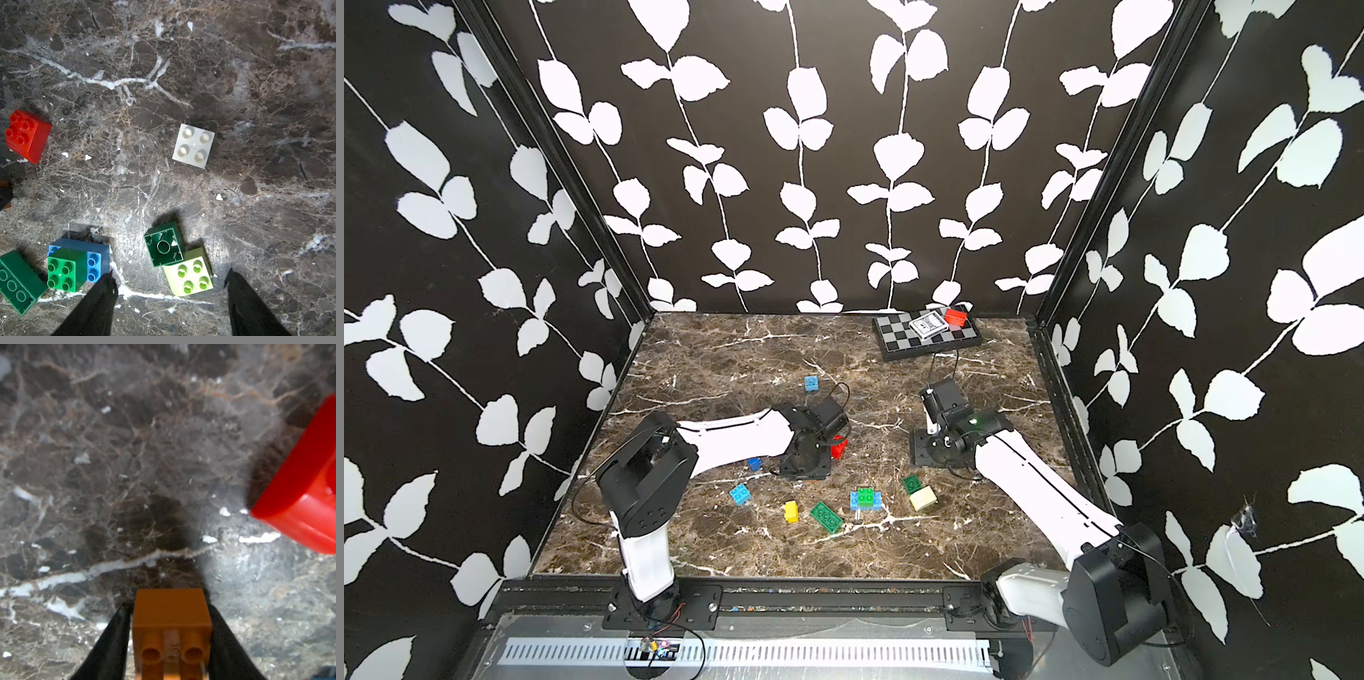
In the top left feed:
The camera is separated from the blue brick at [96, 256] by 20 centimetres.
The alignment correction needed for the white brick at [193, 145] in the gripper frame is 2 centimetres to the right and 3 centimetres up.
Centering the tool tip on the pale green brick at [188, 273] calls for a sideways translation of 2 centimetres to the right.
To line the gripper up with the blue brick at [96, 256], it needs to move 8 centimetres to the left.
The Euclidean distance from the gripper fingertips to the upturned dark green brick at [164, 243] is 10 centimetres.
